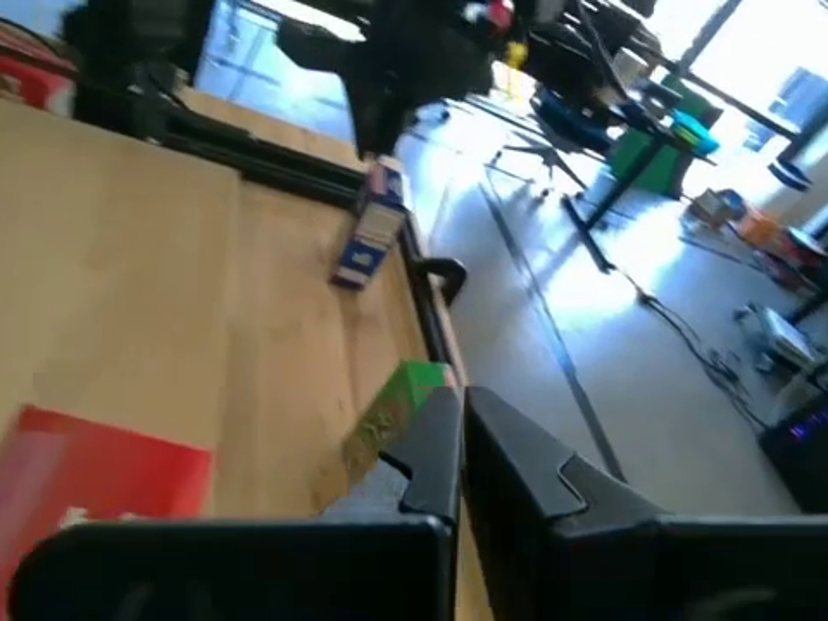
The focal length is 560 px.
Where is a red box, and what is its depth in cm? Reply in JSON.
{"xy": [78, 471], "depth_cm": 11.1}
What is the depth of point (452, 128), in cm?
391.2
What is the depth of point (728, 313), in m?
3.79
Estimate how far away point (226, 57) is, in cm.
289.4
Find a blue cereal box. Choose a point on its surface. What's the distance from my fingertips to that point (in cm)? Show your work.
Where the fingertips would meet: pixel (470, 407), depth ≈ 10.9 cm
Blue cereal box: pixel (383, 200), depth ≈ 57.2 cm
Forward = object depth - fingertip depth = 57.2 - 10.9 = 46.3 cm
Right of the fingertips ≈ -4.3 cm
Down from the fingertips ≈ -13.2 cm
Total distance = sqrt(forward^2 + right^2 + down^2) = sqrt(46.3^2 + (-4.3)^2 + (-13.2)^2) = 48.3 cm
